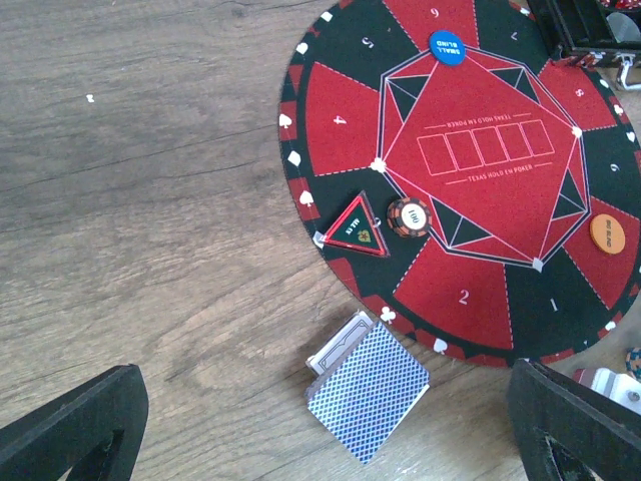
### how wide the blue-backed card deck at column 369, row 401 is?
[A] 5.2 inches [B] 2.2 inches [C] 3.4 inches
[C]

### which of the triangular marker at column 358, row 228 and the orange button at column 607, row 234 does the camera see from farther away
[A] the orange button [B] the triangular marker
[A]

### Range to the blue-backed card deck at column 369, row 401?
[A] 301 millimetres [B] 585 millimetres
[A]

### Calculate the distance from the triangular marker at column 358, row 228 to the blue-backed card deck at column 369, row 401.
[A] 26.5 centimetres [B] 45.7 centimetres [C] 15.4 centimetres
[C]

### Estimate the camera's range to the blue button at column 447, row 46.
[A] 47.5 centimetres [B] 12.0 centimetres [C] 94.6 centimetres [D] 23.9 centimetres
[A]

